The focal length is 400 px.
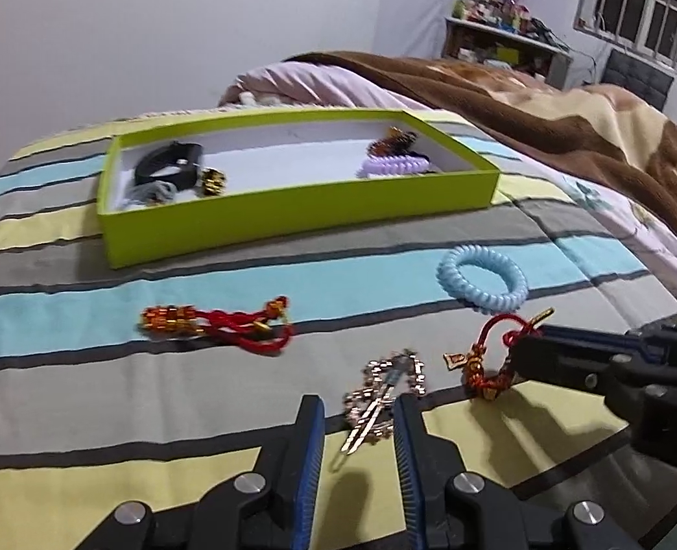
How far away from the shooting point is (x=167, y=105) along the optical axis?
119.0cm

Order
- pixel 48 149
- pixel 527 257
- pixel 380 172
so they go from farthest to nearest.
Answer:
pixel 48 149
pixel 380 172
pixel 527 257

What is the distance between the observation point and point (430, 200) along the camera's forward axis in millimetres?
268

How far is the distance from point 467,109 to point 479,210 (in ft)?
1.58

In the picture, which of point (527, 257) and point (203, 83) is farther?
point (203, 83)

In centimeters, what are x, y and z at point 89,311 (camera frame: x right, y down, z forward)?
(-12.6, 1.6, 17.3)

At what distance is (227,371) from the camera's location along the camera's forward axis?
15.8cm

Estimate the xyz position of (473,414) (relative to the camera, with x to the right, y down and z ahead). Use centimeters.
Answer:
(5.6, 5.8, 15.2)

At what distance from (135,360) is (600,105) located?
3.024ft

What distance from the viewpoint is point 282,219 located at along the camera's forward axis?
0.747 ft

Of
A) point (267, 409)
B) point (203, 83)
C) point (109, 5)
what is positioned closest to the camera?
point (267, 409)

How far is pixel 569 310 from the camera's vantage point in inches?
8.44

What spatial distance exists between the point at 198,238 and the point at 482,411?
0.17 metres

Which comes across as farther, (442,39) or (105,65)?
(442,39)

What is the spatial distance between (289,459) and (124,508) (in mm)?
40

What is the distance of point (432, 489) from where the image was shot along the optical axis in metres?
0.07

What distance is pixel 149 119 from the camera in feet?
1.31

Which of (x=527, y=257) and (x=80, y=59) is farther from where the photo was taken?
(x=80, y=59)

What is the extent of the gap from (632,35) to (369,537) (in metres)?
2.85

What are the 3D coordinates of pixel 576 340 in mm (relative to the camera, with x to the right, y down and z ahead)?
(90, 24, 131)

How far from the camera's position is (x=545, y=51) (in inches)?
72.69

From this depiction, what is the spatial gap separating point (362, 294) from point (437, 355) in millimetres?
51

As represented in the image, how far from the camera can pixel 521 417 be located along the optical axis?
0.500 ft
